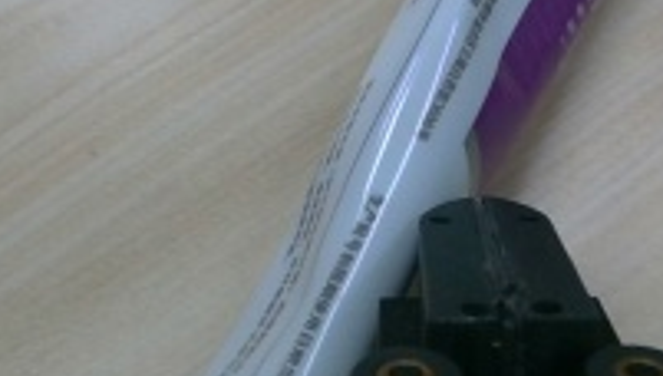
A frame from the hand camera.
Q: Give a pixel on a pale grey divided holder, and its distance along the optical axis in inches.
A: I'd need a view that shows the pale grey divided holder, and this one doesn't.
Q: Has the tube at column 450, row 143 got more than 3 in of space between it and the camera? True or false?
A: true
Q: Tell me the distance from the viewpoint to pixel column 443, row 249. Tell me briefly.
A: Pixel column 443, row 249 sits about 3.5 in away.
